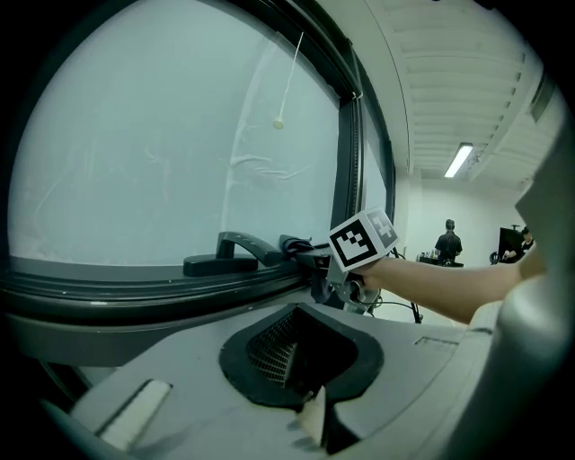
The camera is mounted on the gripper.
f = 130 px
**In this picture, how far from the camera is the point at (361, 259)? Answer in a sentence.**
The camera sees the point at (361, 259) at a depth of 0.162 m.

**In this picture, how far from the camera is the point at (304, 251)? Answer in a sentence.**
The camera sees the point at (304, 251) at a depth of 0.290 m.

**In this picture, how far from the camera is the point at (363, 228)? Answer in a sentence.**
The camera sees the point at (363, 228) at a depth of 0.159 m.

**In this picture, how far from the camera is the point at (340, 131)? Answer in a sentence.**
The camera sees the point at (340, 131) at a depth of 0.457 m.

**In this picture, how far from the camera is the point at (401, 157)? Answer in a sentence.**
The camera sees the point at (401, 157) at a depth of 1.813 m.

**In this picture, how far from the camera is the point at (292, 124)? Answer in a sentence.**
The camera sees the point at (292, 124) at a depth of 0.299 m.

